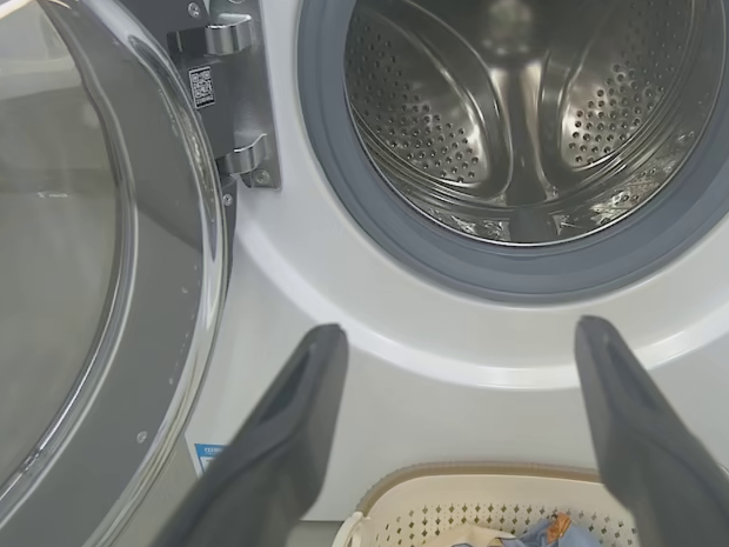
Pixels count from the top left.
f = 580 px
Query: How far from the spot at (x=109, y=415) is the spot at (x=586, y=53)?
1: 50.1in
2: 33.7in
3: 22.7in
Result: 3
Query: What's the camera depth reading for the spot at (x=703, y=492)?
1: 4.5in
2: 1.4in
3: 7.9in
4: 2.5in
Result: 4
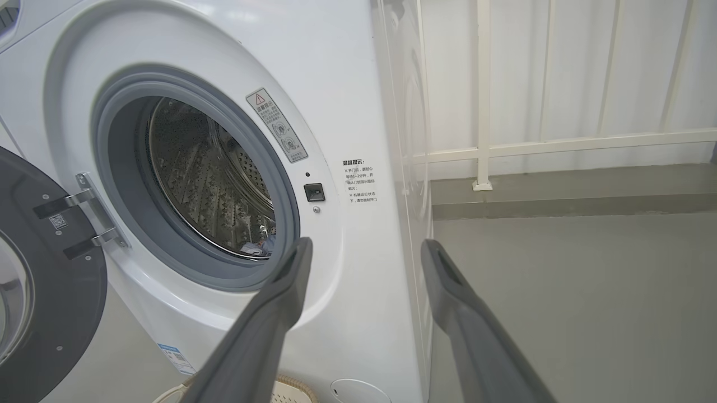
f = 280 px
Query: How far from the spot at (x=147, y=69) is the white railing seen at (x=587, y=143)?
1: 43.9in
2: 25.2in
Result: 1
Query: What's the camera depth reading for the white railing seen at (x=587, y=143)?
1: 33.6in
2: 21.8in
Result: 1
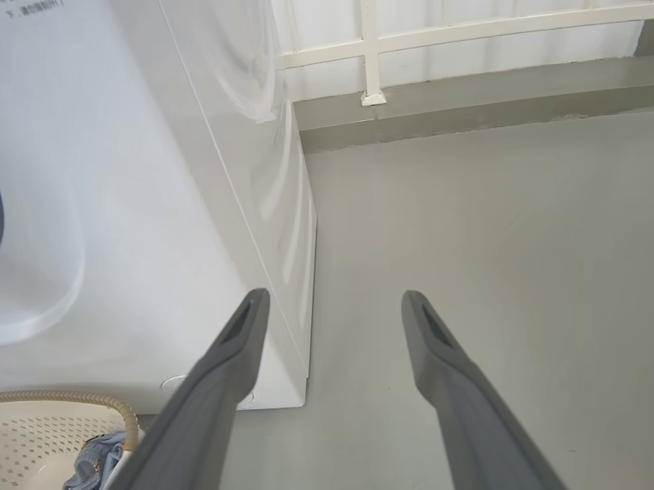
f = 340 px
Query: How far from the spot at (x=353, y=461) is the spot at (x=464, y=450)?
1: 28.8in
2: 7.6in
3: 14.7in
4: 56.3in
Result: 3
Query: What's the camera depth reading for the spot at (x=464, y=450)?
1: 5.0in
2: 2.5in
Result: 2
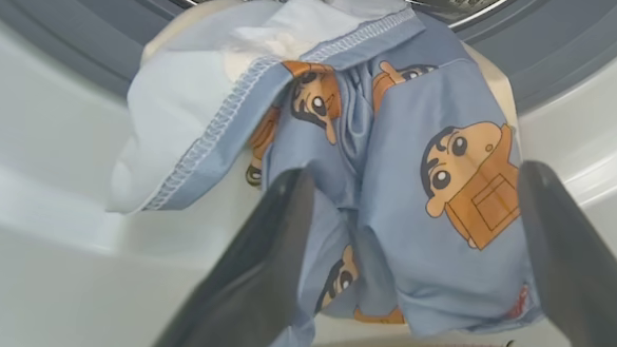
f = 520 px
Query: How far from the spot at (x=194, y=39) is the spot at (x=349, y=197)?
1: 0.8in
2: 3.4in
3: 1.7in
4: 7.0in
Result: 2
Query: What's the camera depth reading for the spot at (x=398, y=14)?
1: 4.7in
2: 9.3in
Result: 2
